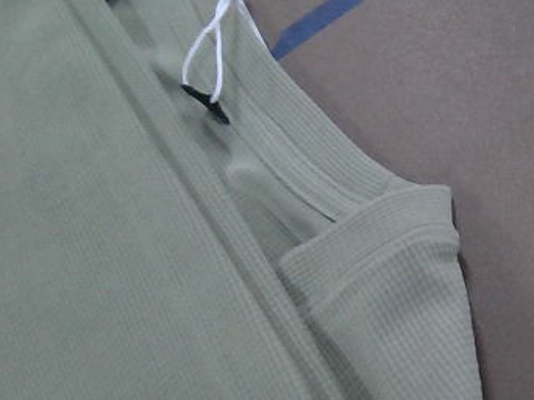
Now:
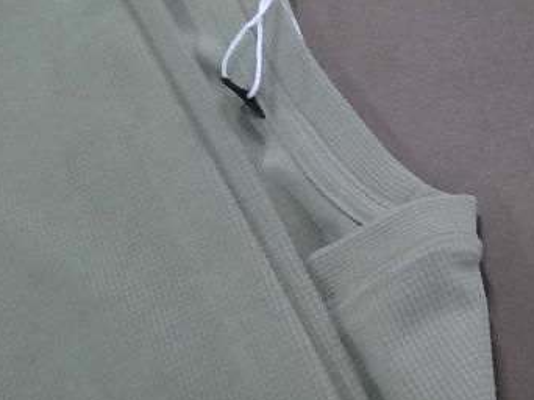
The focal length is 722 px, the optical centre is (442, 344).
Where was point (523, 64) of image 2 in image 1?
out of view
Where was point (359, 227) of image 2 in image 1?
moved
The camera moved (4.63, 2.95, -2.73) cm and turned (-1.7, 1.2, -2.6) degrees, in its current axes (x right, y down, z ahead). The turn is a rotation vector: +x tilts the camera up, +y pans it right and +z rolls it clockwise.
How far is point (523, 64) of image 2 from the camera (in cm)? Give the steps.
Match in image 1: out of view, so can't triangulate
Estimated depth ≈ 24.7 cm
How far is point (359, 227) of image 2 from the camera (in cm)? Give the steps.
Match in image 1: it moved, so can't triangulate
Estimated depth ≈ 23.4 cm
